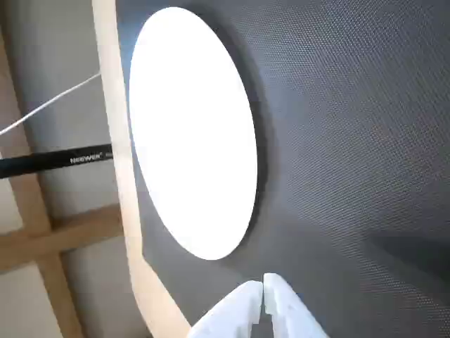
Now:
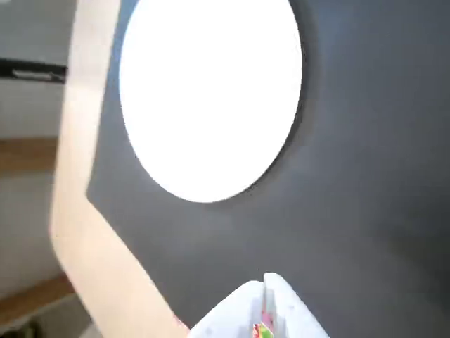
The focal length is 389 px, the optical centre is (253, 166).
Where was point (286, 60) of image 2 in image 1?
[225, 121]
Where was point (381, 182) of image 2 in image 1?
[349, 243]
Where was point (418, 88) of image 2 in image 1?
[358, 119]
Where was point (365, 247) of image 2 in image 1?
[353, 315]
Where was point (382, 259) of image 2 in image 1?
[373, 326]
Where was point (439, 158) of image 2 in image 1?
[406, 203]
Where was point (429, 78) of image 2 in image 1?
[369, 101]
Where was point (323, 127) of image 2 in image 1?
[277, 189]
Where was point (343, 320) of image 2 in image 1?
out of view
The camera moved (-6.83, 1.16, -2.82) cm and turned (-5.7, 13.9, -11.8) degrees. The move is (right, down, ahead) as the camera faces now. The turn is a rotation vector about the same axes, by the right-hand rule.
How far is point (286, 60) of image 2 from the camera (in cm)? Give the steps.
In image 1: (225, 121)
Lens distortion: too large to triangulate
Depth by eye ≈ 20.3 cm
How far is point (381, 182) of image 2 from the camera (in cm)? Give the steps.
In image 1: (349, 243)
Lens distortion: too large to triangulate
Depth by eye ≈ 18.6 cm
